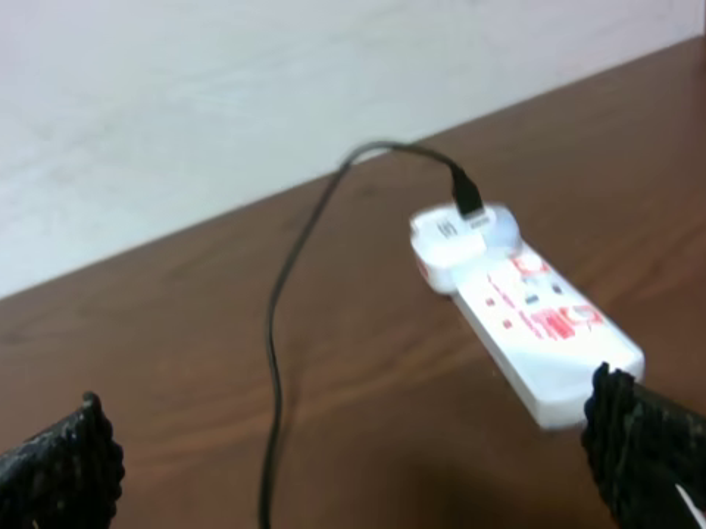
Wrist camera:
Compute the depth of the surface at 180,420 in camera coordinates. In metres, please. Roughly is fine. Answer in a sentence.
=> The distance from the camera to the surface at 180,420 is 0.33 metres.
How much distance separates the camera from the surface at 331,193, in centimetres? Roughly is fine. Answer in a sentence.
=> The camera is separated from the surface at 331,193 by 55 centimetres.
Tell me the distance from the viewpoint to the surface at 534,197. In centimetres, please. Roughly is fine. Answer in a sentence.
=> The range from the camera to the surface at 534,197 is 43 centimetres.
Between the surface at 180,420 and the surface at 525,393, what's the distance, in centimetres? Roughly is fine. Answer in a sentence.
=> The estimated distance from the surface at 525,393 to the surface at 180,420 is 23 centimetres.
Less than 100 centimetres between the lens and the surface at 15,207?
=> yes
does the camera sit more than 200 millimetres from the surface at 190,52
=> yes
